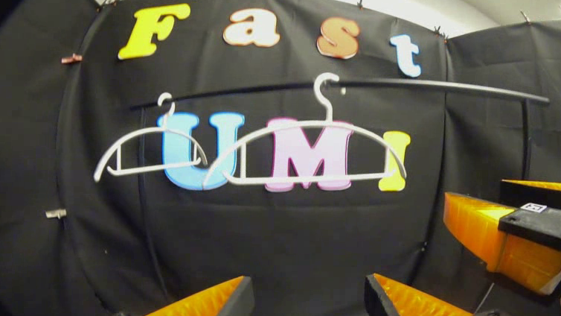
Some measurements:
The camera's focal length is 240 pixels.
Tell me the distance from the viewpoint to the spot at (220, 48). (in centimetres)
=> Around 82.9 centimetres
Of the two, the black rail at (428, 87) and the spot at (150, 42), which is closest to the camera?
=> The black rail at (428, 87)
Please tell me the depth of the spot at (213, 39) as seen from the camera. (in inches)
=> Around 32.4 inches
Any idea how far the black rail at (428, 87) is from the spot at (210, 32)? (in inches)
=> Around 34.1 inches
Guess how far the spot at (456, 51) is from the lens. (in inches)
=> Around 36.4 inches
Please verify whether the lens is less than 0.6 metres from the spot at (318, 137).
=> No
